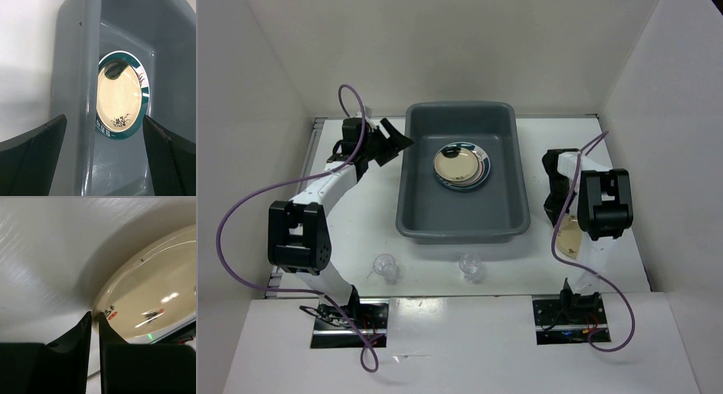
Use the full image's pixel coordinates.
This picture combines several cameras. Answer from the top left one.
I want to know how far the spot at 90,10 is from the camera. Give it in millimetres.
163 millimetres
I want to know how far the spot at 58,97 is from the camera. Give it in millimetres.
245 millimetres
Could you estimate how far the bin wall at 77,81 is from the camera in millimetres?
181 millimetres
From the camera's point of view, is the stacked plates at 118,96 more than 100 millimetres away? (Y/N)
Y
